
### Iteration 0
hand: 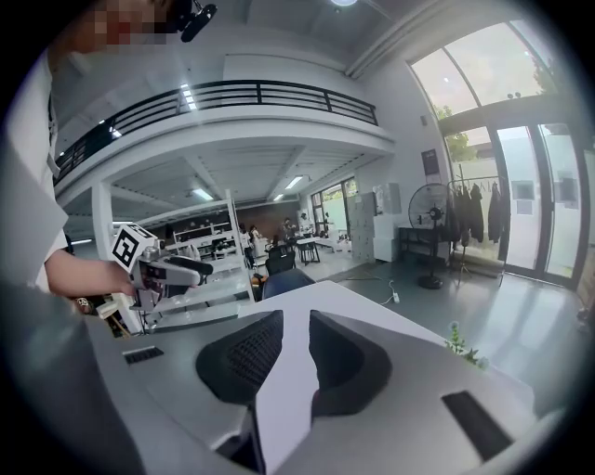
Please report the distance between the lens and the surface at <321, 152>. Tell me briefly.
Its depth is about 9.6 feet.

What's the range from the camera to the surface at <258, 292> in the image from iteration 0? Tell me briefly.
Approximately 7.5 feet.


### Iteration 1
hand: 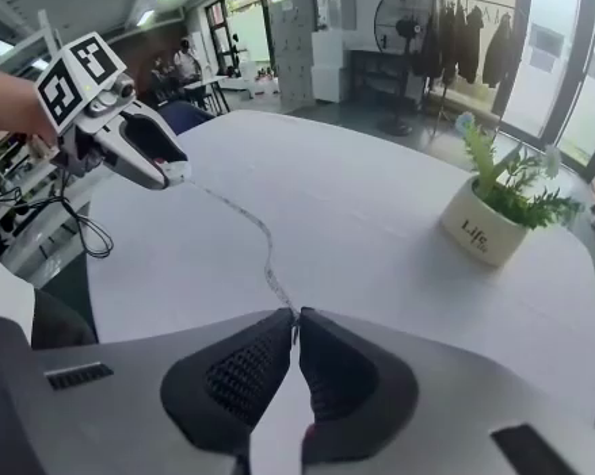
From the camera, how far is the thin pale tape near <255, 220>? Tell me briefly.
The depth is 1.1 feet.

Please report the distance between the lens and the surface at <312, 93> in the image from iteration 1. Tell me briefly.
Depth: 9.3 feet.

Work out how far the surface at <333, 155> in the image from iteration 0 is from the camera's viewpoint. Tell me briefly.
10.4 feet or so.

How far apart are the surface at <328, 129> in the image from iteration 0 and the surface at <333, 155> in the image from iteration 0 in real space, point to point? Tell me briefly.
About 4.5 feet apart.

